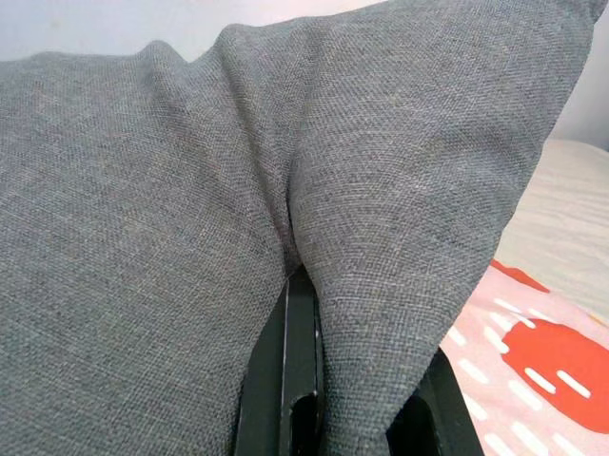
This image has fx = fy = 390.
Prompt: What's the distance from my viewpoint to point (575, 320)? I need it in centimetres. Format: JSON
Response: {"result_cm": 24.6}

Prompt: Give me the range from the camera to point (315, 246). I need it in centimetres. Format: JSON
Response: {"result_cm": 8.5}

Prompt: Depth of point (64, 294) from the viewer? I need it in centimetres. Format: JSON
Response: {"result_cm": 8.5}

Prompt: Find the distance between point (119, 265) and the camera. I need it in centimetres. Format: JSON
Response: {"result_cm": 9.1}

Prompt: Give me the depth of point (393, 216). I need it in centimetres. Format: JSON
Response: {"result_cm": 7.7}

